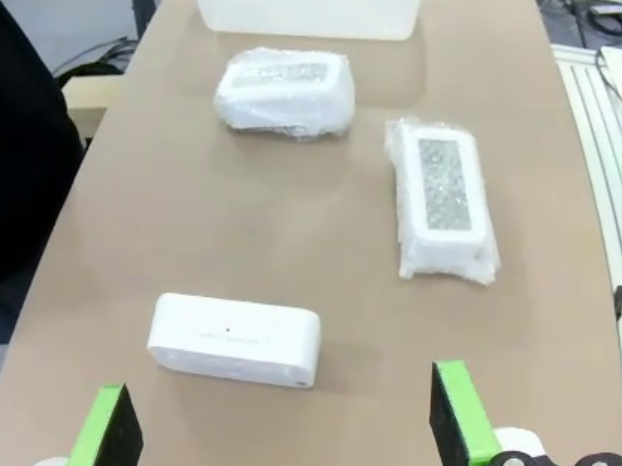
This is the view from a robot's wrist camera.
The camera is separated from pixel (114, 309) by 50.0 cm.
The camera is separated from pixel (591, 126) by 80.9 cm.
From the lens, pixel (423, 138) is about 53.7 cm away.
Seen from the camera, pixel (405, 36) lies at a depth of 70.3 cm.
